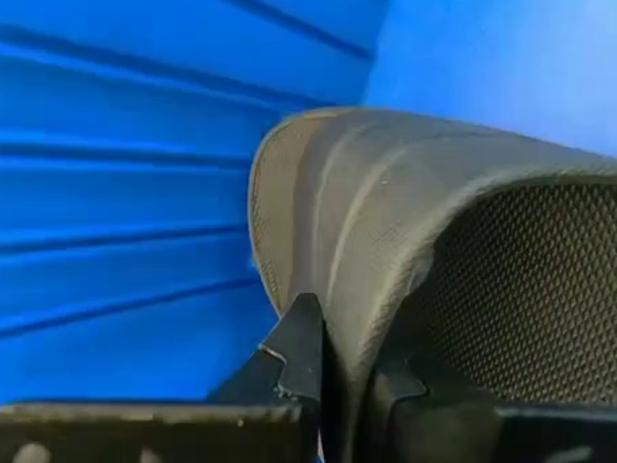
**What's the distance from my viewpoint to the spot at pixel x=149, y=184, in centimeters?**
15.2

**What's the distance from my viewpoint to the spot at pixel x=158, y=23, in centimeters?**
13.7

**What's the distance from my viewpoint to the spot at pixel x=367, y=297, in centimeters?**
7.5

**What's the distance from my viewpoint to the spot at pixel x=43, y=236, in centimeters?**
13.2

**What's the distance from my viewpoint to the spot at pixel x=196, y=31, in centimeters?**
14.7

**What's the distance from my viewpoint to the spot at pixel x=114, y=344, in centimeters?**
15.9

